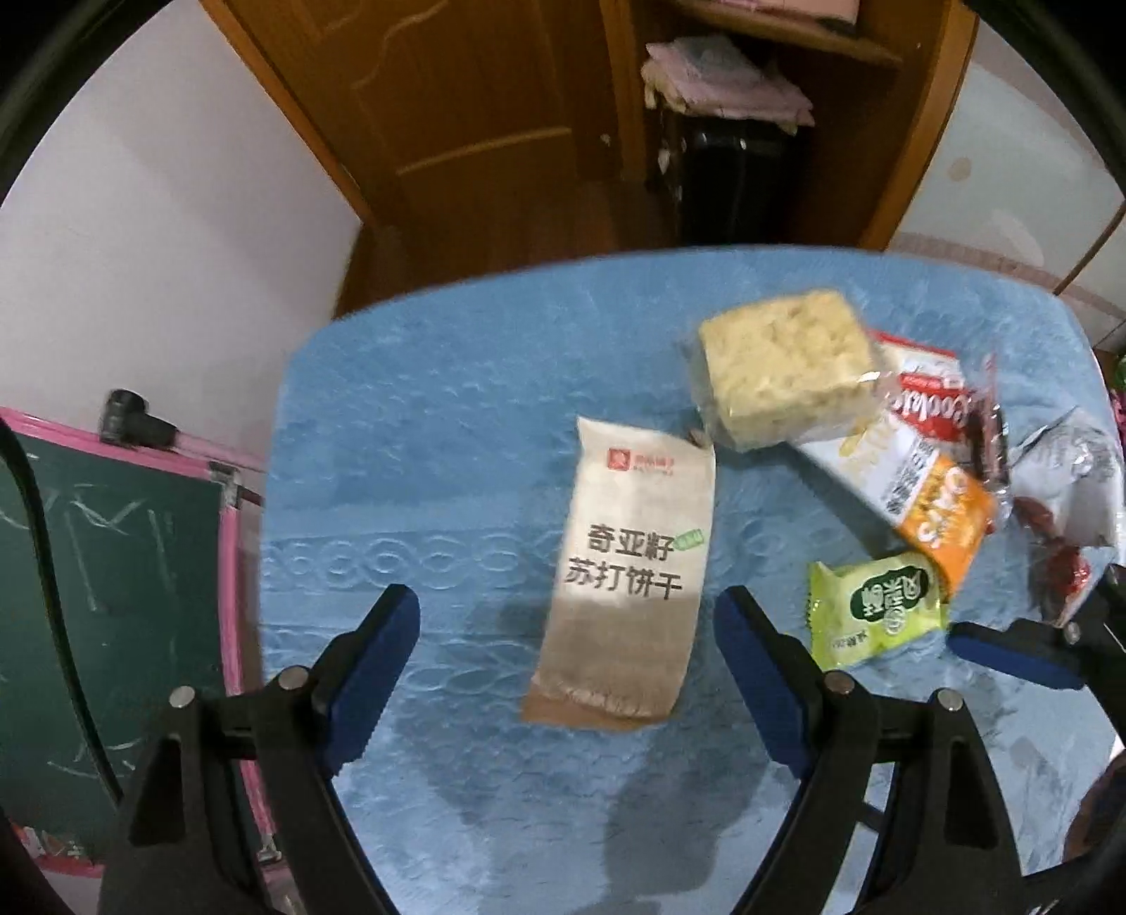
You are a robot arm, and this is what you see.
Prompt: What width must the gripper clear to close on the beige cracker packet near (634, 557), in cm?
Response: Just about 5.8 cm.

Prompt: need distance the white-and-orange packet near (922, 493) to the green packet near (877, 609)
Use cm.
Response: Approximately 5.1 cm.

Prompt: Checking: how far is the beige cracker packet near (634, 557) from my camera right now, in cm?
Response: About 16.6 cm from the camera.

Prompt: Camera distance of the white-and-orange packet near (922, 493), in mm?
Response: About 130 mm from the camera.

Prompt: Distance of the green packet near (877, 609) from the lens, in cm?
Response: Approximately 13.8 cm.

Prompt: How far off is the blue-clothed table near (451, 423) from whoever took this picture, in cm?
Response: 20.8 cm or so.

